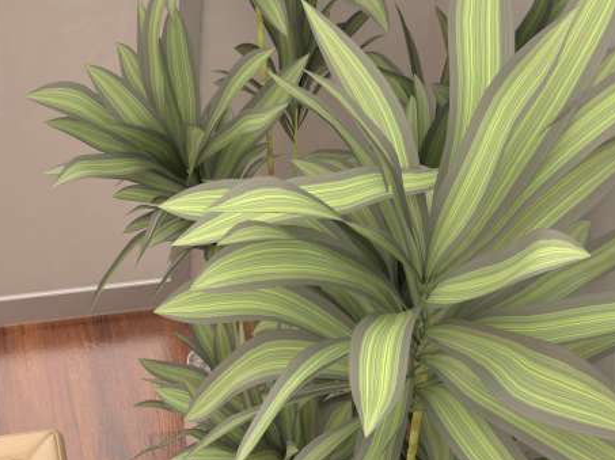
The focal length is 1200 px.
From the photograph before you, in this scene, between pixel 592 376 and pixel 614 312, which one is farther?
pixel 614 312

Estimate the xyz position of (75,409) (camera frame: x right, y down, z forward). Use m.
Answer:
(-0.65, 0.50, 3.28)

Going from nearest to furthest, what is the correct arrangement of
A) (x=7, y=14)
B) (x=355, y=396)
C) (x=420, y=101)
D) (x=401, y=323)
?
(x=355, y=396), (x=401, y=323), (x=420, y=101), (x=7, y=14)

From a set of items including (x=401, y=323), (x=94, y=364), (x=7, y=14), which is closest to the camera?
(x=401, y=323)

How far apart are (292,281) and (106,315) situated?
2338 millimetres

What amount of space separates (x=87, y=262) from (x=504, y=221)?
227 centimetres

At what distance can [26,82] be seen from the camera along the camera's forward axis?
2.90 m

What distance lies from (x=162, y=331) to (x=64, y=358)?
12.0 inches

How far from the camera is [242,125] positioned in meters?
2.00

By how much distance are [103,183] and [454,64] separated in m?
2.09

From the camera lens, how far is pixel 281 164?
3328mm

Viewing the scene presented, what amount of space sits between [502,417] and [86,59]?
1.85 m

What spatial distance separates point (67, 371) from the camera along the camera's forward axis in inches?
133

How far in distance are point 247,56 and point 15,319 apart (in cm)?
170

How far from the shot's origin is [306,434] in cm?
189

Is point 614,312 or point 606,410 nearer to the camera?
point 606,410

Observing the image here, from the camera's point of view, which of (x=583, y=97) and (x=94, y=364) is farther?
(x=94, y=364)

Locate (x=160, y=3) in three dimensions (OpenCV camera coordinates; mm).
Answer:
(-240, -371, 1957)

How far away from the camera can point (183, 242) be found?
1.26m

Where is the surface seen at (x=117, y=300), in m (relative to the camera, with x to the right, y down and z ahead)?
(-0.56, 0.21, 3.51)

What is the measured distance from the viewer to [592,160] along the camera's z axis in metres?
1.22

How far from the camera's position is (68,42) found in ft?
9.38

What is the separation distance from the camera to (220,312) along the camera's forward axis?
1.45 m
